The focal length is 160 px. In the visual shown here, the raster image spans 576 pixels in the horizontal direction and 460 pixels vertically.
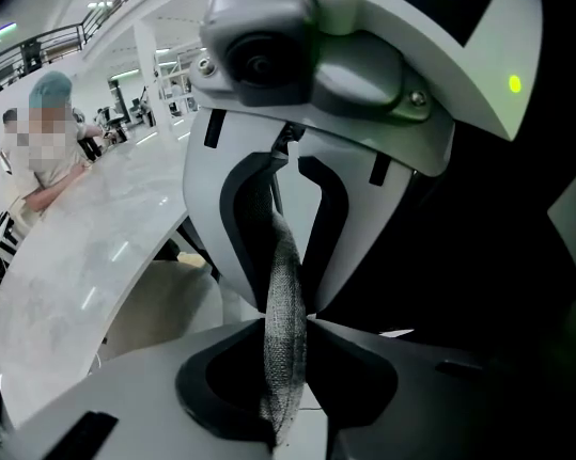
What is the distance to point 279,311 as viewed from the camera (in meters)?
0.071

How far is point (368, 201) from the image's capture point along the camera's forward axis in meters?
0.072

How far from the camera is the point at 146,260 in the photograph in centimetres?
17.4

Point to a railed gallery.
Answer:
(41, 43)

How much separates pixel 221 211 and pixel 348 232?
0.069 meters

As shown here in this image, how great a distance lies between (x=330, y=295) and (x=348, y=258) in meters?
0.031

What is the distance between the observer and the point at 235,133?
65 millimetres

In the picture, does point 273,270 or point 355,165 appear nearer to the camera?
point 355,165

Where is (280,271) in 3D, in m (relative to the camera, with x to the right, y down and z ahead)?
(-0.004, 0.022, 0.084)

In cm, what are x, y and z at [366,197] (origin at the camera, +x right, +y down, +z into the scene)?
(3.7, -1.5, 7.1)

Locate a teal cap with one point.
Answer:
[49, 90]

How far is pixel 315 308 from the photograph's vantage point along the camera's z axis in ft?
0.304

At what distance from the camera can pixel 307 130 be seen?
6.1 cm

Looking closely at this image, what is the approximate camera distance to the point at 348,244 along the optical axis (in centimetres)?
8.3

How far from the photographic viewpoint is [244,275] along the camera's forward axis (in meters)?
0.100

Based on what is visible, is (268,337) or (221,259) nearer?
(268,337)

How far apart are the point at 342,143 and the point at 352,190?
2.1cm

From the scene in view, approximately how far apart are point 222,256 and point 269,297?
0.042 metres
